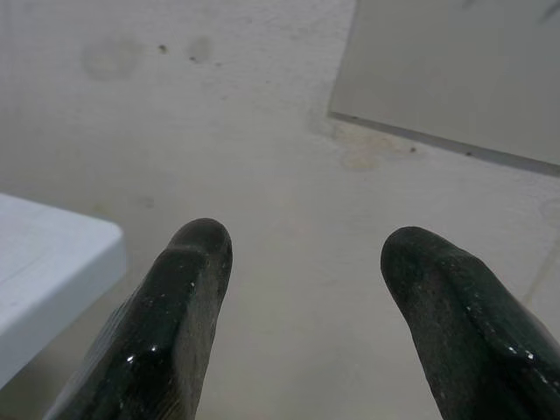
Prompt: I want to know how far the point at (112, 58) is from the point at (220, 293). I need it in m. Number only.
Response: 0.375

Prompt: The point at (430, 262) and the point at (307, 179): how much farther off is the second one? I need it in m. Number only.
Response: 0.304

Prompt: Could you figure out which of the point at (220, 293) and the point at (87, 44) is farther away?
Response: point at (87, 44)

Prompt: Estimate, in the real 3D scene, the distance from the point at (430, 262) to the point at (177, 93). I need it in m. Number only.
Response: 0.357

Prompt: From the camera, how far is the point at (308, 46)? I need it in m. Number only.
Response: 0.330

